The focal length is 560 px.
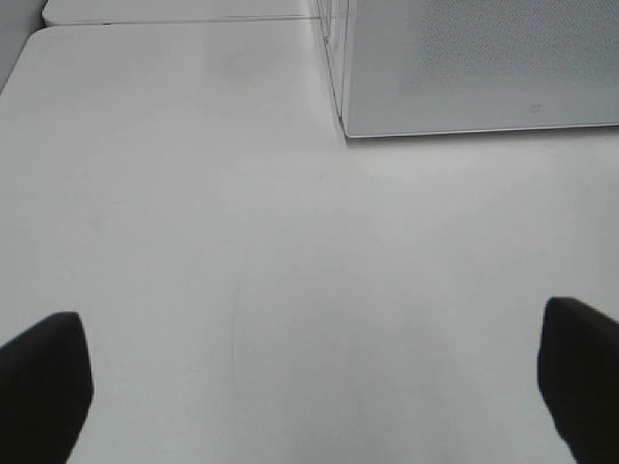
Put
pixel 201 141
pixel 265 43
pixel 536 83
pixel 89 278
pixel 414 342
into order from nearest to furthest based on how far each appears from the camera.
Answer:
pixel 414 342
pixel 89 278
pixel 536 83
pixel 201 141
pixel 265 43

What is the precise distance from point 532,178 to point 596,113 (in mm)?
96

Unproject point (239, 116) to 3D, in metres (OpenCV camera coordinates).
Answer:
(-0.072, -0.120, 0.577)

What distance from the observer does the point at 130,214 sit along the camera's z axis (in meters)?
0.492

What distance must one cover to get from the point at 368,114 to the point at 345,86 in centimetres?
3.4

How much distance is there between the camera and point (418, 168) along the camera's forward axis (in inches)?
20.78

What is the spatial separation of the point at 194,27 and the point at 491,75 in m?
0.380

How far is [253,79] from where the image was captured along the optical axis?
61.9 centimetres

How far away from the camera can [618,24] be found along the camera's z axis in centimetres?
46.0

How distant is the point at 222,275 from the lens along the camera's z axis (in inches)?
17.74

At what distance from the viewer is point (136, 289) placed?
0.443 m

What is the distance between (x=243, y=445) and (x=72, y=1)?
0.627 metres

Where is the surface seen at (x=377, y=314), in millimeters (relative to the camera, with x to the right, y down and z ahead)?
(51, 61, 428)

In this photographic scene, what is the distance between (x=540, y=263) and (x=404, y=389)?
0.524 ft

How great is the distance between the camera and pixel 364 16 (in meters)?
0.435

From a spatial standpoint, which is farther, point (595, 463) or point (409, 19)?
point (409, 19)

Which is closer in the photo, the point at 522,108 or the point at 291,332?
the point at 291,332

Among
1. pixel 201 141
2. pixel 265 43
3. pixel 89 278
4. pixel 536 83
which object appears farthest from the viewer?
pixel 265 43

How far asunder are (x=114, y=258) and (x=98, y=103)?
0.705ft

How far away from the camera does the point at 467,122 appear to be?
533mm

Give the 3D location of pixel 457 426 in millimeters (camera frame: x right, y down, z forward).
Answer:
(95, 125, 374)

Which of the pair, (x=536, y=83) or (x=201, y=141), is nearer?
(x=536, y=83)

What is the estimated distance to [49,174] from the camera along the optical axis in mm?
524
